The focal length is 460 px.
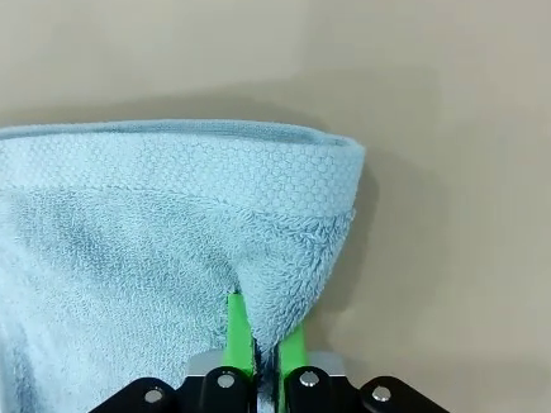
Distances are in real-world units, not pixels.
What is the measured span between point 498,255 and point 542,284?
0.02 m

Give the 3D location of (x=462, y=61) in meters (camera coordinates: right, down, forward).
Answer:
(0.061, -0.046, 0.135)

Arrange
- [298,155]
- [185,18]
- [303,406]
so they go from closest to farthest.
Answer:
1. [303,406]
2. [298,155]
3. [185,18]

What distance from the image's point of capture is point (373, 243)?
154mm

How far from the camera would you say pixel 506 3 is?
128 millimetres

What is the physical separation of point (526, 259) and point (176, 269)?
12.2 cm

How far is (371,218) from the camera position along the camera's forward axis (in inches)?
5.97

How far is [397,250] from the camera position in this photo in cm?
15.3

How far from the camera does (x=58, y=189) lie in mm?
145

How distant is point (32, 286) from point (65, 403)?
2.16 inches

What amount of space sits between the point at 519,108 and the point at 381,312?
8.6 cm

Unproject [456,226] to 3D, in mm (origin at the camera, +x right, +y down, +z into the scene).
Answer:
(62, 7, 148)

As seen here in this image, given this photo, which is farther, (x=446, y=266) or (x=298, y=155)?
(x=446, y=266)

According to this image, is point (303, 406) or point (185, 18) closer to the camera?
point (303, 406)

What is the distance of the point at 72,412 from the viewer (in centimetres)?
16.9

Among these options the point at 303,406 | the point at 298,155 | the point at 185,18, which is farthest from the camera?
the point at 185,18

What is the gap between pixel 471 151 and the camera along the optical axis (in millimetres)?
141

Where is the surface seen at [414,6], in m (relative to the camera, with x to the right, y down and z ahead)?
(0.045, -0.064, 0.134)

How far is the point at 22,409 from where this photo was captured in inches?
6.75

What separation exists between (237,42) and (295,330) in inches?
3.66

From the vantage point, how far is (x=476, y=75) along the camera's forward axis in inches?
5.34

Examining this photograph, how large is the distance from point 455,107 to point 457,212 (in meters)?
0.04
